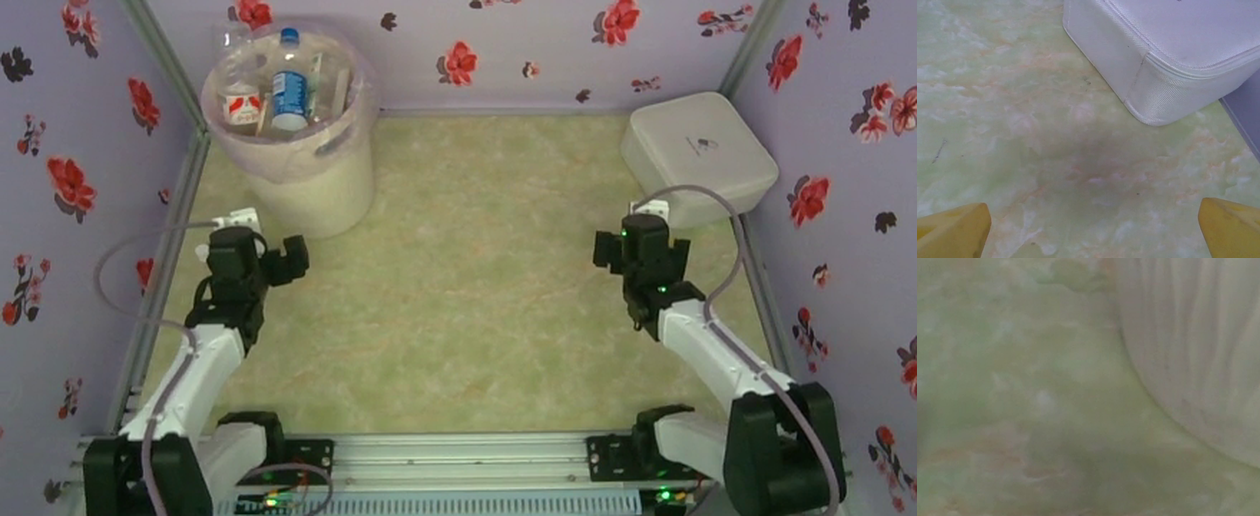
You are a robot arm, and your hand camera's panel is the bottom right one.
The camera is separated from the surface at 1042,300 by 12.1 inches.
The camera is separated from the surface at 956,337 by 11.6 inches.
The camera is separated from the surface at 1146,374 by 9.6 inches.
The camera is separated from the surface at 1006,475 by 9.5 inches.
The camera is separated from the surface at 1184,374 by 7.8 inches.
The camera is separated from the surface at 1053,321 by 11.6 inches.
